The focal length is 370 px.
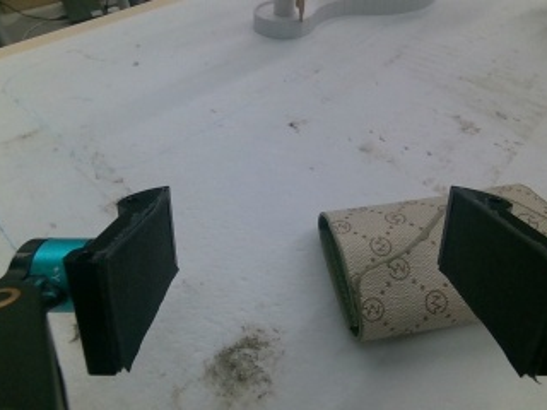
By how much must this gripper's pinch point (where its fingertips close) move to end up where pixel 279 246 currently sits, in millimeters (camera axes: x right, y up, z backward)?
(-7, -13, -69)

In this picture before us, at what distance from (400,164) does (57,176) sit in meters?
0.20

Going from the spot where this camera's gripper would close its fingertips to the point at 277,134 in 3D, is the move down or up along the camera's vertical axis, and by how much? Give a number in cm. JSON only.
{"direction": "up", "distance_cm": 5.4}

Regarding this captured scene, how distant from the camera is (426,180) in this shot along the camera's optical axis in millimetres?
214

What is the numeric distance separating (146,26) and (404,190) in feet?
0.98

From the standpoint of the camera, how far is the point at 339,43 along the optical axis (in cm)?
33.3

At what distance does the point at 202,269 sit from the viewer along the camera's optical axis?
0.569 ft

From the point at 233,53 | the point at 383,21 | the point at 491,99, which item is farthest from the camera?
the point at 383,21

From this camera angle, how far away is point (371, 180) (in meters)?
0.21

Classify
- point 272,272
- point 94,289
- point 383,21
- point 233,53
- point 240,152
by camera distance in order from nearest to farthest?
1. point 94,289
2. point 272,272
3. point 240,152
4. point 233,53
5. point 383,21

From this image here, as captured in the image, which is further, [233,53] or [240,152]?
[233,53]

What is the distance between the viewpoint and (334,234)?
156 mm

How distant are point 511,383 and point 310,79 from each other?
0.764ft

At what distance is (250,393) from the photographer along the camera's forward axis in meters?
0.14

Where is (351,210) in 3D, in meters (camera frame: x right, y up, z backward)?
(0.035, -0.003, -0.169)

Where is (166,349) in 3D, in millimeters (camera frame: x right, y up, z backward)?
(-43, -58, -148)

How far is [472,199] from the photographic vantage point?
9.3cm

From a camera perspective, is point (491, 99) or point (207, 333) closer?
point (207, 333)

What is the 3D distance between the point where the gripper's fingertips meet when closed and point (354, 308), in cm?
4.8

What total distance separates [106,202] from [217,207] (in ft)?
0.20

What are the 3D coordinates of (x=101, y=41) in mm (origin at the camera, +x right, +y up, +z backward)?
(-157, 149, -337)

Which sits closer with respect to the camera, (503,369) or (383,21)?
(503,369)

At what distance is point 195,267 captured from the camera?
174 millimetres

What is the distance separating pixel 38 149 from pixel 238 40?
0.20 m

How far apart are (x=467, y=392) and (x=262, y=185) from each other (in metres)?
0.14

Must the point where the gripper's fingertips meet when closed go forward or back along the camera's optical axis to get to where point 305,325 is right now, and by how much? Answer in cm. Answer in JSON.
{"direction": "forward", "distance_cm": 4.1}

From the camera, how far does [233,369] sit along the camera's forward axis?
0.467 feet
